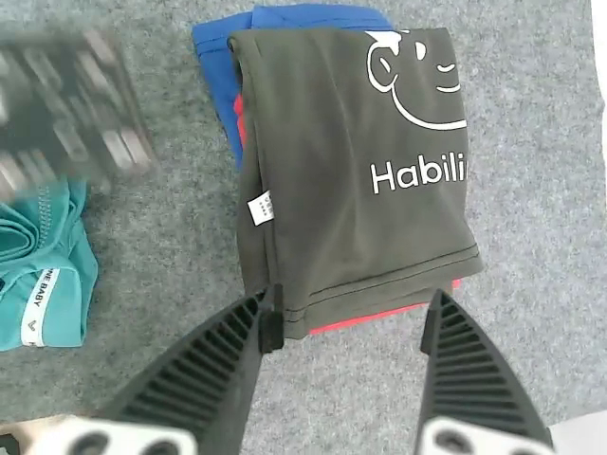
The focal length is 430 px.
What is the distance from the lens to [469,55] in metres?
0.368

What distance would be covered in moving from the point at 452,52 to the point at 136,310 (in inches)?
10.50

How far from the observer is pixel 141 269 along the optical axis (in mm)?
272

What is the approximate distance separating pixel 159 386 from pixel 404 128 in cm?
23.1

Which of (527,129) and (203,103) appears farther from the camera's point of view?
(527,129)

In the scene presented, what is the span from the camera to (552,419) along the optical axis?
39.0cm

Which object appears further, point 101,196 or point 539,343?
point 539,343

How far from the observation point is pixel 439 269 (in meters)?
0.287

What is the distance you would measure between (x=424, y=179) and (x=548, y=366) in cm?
23.7

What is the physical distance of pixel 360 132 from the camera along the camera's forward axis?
25.7 cm

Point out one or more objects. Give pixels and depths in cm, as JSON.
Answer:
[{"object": "blue shirt", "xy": [214, 42], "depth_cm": 28.3}, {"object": "red shirt", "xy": [355, 322], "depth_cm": 29.9}, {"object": "folded dark shirt", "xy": [360, 151], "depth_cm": 26.3}]

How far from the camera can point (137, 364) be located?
0.887 feet

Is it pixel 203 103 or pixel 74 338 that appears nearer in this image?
pixel 74 338

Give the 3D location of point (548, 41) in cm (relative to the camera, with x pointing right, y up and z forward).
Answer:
(22.0, 17.4, 39.9)

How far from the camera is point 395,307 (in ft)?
0.929

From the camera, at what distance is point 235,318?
4.46 inches

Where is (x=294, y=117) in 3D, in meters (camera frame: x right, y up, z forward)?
(-0.010, 0.058, 0.224)

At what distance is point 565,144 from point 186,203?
34.8 centimetres
